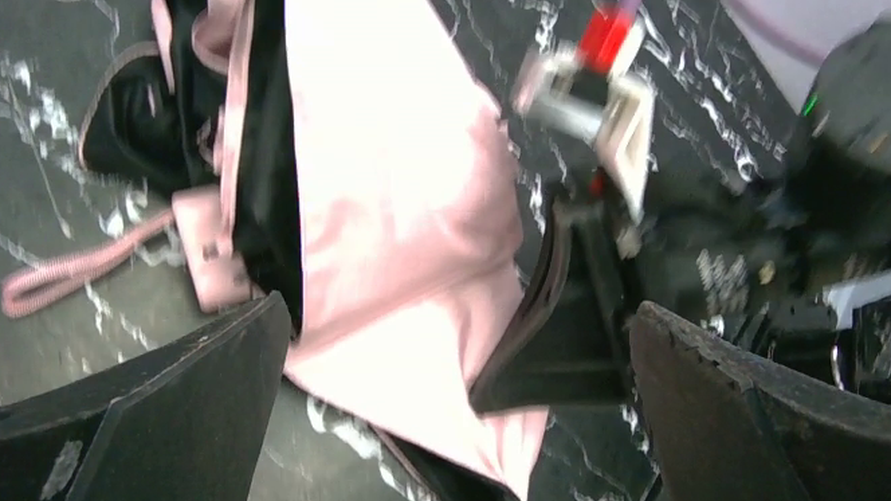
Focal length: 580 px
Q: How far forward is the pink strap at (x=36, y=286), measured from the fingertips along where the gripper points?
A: ~65 millimeters
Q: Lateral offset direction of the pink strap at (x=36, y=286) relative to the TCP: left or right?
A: left
